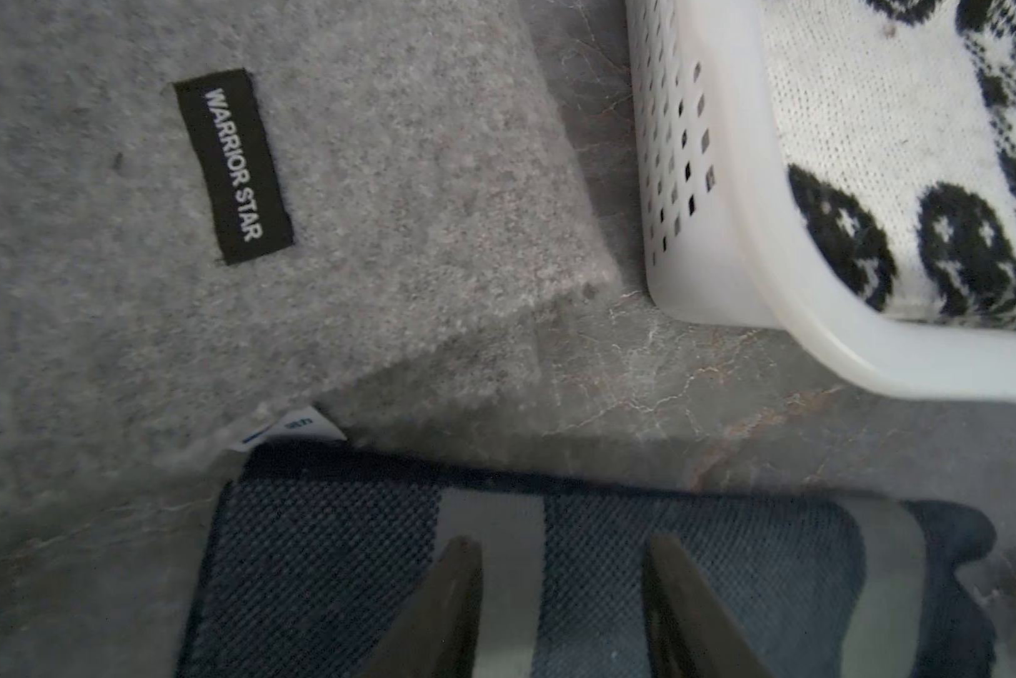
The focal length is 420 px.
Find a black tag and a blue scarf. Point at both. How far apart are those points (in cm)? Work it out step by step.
Black tag: at (232, 166), depth ≈ 10.8 cm
Blue scarf: at (327, 585), depth ≈ 11.2 cm
Difference in the image plane ≈ 10.6 cm
Depth difference = 11.2 - 10.8 = 0.4 cm
Straight-line distance = sqrt(difference in the image plane^2 + depth difference^2) = sqrt(10.6^2 + 0.4^2) = 10.6 cm
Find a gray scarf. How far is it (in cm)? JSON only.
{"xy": [373, 221], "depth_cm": 11.2}
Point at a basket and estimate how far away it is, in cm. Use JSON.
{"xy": [683, 142], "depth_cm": 13.4}
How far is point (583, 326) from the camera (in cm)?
17.4
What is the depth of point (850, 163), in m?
0.170
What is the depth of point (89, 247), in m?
0.100
